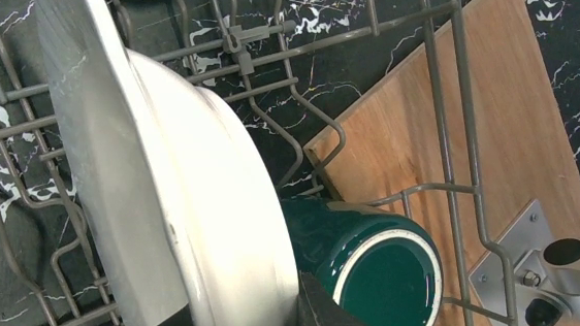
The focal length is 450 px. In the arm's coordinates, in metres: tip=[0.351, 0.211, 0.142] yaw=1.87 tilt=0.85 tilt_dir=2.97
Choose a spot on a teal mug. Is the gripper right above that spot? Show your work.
Teal mug: pixel (377, 268)
Going straight down, the gripper lands at: (166, 230)
Offset right in the image ≈ 0.077 m
Offset up in the image ≈ -0.012 m
Image right, in the arm's axes = (cos(yaw), sin(yaw)) = (cos(1.87), sin(1.87)) = (-0.295, 0.956)
Image up, in the arm's axes = (-sin(yaw), cos(yaw)) = (-0.956, -0.295)
Move = offset right × image right + offset up × image up = 0.077 × (-0.295, 0.956) + (-0.012) × (-0.956, -0.295) = (-0.011, 0.077) m
Goal = tip + move = (0.351, 0.211) + (-0.011, 0.077) = (0.340, 0.288) m
Distance to move = √((-0.011)² + 0.077²) = 0.078 m
Lined up (within 0.02 m)? 0.078 ≥ 0.02, so no
